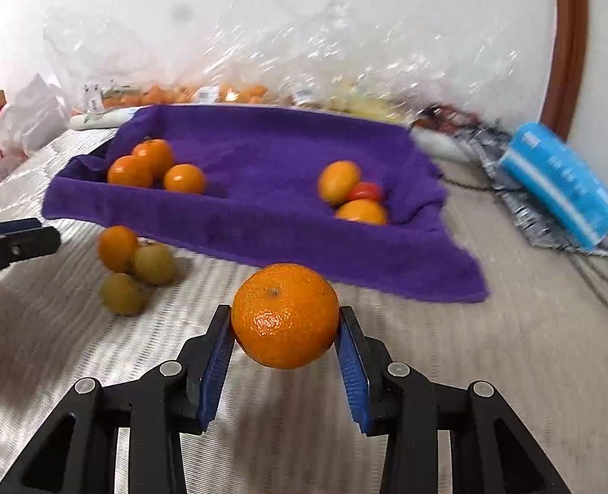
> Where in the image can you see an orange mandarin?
[285, 315]
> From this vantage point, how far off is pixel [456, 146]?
32.3 cm
